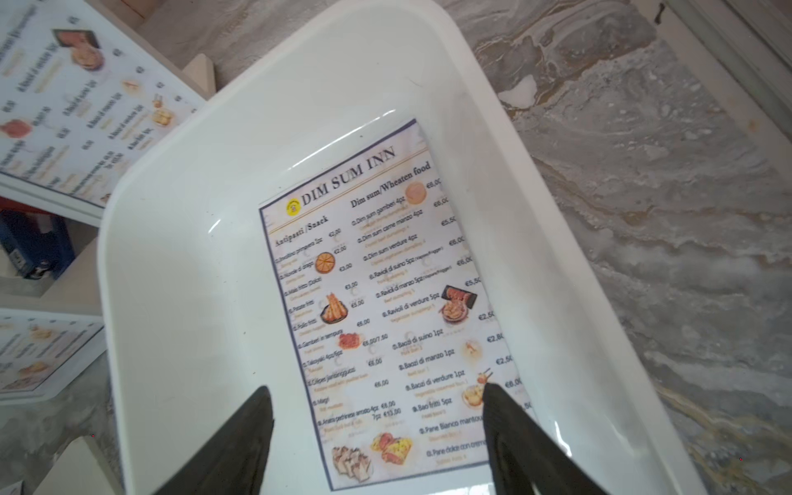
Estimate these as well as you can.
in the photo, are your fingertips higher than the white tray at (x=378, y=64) No.
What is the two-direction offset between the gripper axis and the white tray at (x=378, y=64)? The gripper should go 3 mm left and 103 mm up.
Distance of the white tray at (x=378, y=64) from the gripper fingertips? 156 mm in a straight line.
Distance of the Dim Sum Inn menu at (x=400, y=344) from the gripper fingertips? 88 mm in a straight line.
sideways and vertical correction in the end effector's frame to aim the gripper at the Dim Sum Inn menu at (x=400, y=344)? It's 12 mm right and 48 mm down.
